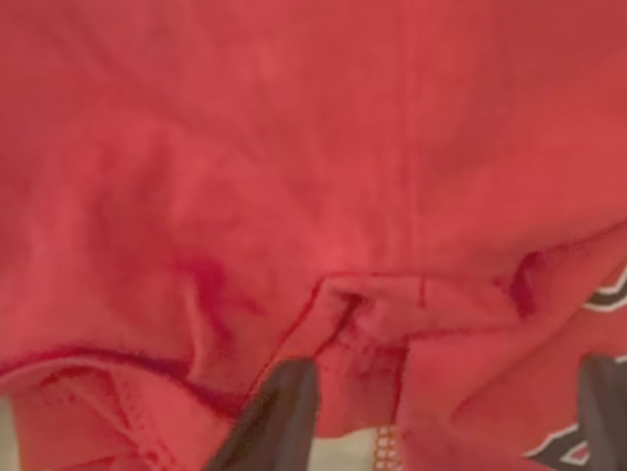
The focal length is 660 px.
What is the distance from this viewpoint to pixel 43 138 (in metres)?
0.13

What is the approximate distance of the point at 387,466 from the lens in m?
0.13

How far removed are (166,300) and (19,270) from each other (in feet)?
0.09

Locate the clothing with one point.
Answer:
(282, 99)

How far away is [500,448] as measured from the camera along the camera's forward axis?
112 millimetres

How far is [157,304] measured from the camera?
13.4cm

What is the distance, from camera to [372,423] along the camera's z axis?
0.419 ft

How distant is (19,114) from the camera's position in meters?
0.13

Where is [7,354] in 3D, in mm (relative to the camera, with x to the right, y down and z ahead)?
(-57, 23, 138)

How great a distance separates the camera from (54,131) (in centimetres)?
13.1

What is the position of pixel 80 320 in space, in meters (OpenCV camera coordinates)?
(-0.042, 0.016, 0.134)

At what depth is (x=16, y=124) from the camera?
0.13m
